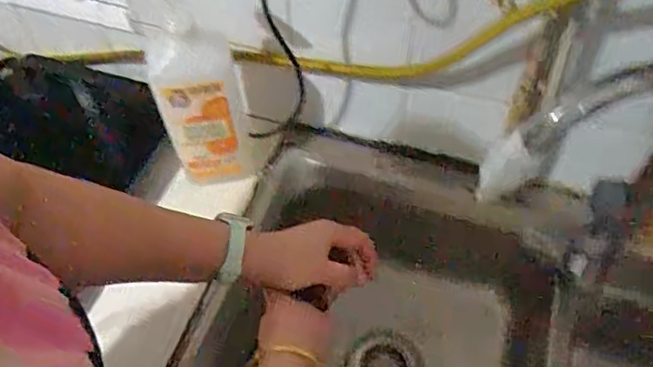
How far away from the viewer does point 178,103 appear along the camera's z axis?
0.655 meters

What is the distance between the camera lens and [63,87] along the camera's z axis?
2.931 ft

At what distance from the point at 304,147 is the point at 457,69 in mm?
261

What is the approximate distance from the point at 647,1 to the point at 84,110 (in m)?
0.783

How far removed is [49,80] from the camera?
2.926 feet

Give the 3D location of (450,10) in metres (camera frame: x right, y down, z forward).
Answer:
(0.134, -0.188, 0.612)

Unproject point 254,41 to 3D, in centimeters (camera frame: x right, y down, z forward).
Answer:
(-9.0, -17.8, 70.8)

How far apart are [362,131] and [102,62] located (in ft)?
1.318

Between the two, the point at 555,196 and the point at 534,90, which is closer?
the point at 534,90

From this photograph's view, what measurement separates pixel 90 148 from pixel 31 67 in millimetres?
151

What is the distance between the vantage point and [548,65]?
625mm

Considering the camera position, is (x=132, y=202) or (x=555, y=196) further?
(x=555, y=196)

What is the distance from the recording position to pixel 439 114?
0.744 m

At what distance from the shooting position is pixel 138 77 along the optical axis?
2.741ft

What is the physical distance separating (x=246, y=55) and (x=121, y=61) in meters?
0.224

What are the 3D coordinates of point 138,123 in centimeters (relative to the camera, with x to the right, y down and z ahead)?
(-29.7, -9.5, 90.0)

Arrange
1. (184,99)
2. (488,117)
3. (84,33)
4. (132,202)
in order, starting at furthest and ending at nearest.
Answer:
(84,33)
(488,117)
(184,99)
(132,202)

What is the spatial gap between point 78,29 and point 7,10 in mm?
128

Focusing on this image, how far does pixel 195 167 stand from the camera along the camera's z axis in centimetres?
76.2

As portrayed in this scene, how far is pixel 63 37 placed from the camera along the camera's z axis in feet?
2.800

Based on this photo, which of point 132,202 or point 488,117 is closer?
point 132,202

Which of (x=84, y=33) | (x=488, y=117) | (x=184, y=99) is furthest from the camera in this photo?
(x=84, y=33)

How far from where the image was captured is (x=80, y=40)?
841 millimetres
